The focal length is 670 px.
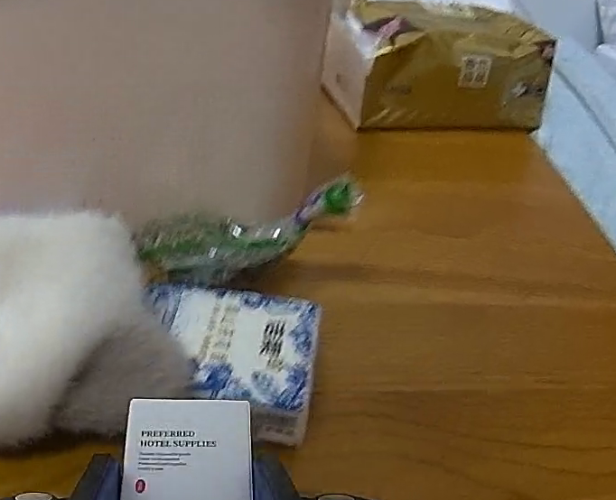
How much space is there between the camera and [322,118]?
404 mm

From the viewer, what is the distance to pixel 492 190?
13.97 inches

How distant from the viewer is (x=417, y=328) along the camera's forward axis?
0.257 metres

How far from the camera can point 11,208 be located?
9.65 inches

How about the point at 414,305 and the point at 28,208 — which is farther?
the point at 414,305

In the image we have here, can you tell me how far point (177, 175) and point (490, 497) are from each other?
0.159 meters

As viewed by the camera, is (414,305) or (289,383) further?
(414,305)

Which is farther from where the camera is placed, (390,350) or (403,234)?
(403,234)

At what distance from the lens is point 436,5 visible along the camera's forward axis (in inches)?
15.80

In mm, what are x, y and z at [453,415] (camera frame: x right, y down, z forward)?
(51, 55, 223)

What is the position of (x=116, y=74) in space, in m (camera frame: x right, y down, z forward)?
(-0.063, -0.061, 0.218)

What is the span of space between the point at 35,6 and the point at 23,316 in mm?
101

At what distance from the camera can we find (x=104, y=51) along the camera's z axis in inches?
8.35

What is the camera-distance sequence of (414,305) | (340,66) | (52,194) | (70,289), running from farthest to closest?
(340,66) > (414,305) > (52,194) > (70,289)

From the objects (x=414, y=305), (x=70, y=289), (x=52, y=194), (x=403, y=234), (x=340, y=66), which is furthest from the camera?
(x=340, y=66)

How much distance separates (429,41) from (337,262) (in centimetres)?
16.2

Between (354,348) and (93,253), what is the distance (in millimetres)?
104

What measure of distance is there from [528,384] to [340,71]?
237 mm

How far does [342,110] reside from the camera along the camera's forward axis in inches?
16.15

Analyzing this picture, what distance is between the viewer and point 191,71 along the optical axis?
0.731 feet

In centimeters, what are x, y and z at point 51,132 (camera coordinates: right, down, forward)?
(-9.0, -4.4, 22.8)

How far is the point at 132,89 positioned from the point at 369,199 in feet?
0.475

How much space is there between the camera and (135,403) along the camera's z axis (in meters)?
0.135
